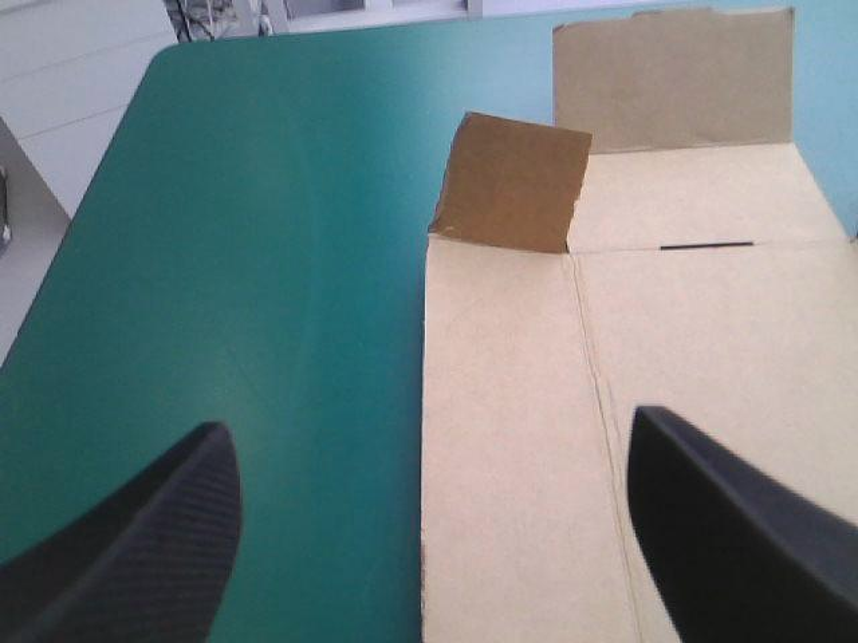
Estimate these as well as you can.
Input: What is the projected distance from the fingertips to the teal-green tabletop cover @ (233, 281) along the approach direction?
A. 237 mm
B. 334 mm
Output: B
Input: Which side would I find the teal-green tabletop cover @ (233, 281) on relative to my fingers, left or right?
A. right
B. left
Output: B
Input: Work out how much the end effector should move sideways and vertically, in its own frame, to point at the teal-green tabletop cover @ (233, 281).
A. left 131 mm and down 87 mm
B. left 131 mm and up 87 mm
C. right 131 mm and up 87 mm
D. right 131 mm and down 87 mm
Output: A
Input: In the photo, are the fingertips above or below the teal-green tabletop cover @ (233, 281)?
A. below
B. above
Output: A
